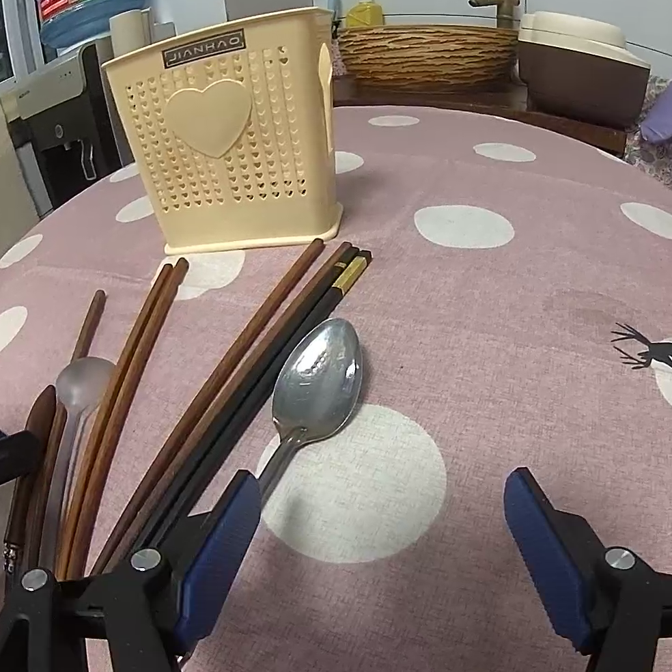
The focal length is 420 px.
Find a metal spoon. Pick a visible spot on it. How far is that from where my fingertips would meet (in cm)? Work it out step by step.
Where the fingertips would meet: at (386, 481), depth ≈ 12.9 cm
Metal spoon: at (318, 385), depth ≈ 16.1 cm
Ahead = object depth - fingertip depth = 16.1 - 12.9 = 3.2 cm
Right of the fingertips ≈ -2.6 cm
Down from the fingertips ≈ -2.9 cm
Distance = √(ahead² + right² + down²) = √(3.2² + (-2.6)² + (-2.9)²) = 5.0 cm
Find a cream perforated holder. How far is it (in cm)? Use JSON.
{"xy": [227, 108], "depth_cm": 19.7}
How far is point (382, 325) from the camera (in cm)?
20.7
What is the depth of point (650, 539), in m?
0.122
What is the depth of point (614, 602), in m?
0.060
